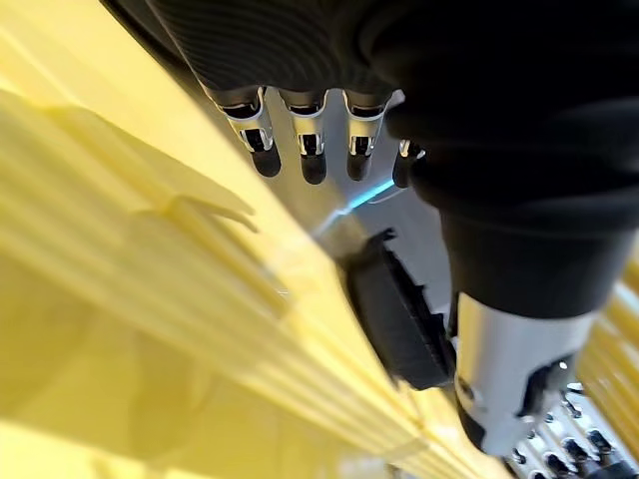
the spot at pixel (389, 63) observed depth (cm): 6
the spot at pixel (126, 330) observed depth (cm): 12
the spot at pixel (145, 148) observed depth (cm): 15
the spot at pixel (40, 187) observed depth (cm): 10
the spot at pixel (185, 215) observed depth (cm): 15
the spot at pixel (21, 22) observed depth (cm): 12
